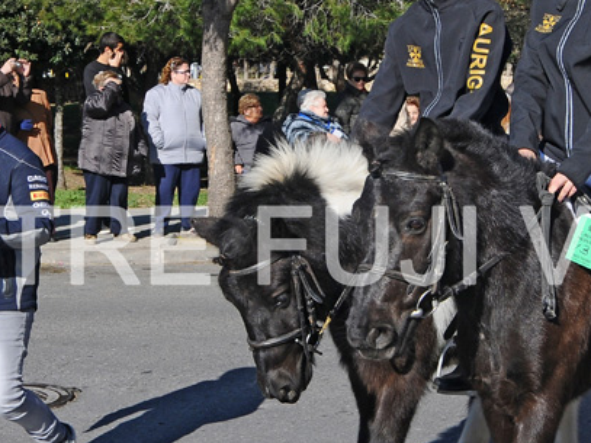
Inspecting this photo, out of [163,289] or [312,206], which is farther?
[163,289]

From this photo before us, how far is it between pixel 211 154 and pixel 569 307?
38.5 feet

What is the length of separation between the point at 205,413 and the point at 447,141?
145 inches

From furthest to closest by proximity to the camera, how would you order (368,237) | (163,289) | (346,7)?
1. (346,7)
2. (163,289)
3. (368,237)

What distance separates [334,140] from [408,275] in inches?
56.6

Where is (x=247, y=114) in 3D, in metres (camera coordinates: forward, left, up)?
(15.72, 0.57, 1.29)

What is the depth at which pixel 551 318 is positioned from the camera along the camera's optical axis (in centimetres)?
418

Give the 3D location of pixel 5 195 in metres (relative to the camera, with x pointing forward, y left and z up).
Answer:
(5.71, 1.24, 0.11)

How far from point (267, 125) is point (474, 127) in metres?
11.0

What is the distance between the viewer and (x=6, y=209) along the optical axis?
18.6ft

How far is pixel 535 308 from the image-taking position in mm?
4164

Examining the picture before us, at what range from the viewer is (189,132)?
1540 cm

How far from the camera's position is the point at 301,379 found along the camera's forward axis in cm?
501

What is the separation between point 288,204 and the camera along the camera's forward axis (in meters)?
5.09

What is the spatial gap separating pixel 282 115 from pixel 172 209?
8641mm

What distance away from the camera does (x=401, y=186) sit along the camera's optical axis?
3.98 meters

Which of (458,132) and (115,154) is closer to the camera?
(458,132)

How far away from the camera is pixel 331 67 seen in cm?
3499

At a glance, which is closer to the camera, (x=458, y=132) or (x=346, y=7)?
(x=458, y=132)

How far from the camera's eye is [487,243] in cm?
410

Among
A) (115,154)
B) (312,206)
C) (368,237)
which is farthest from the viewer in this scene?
(115,154)

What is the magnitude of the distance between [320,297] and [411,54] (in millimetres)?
1324

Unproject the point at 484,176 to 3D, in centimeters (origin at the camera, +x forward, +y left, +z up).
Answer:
(416, -61, 15)
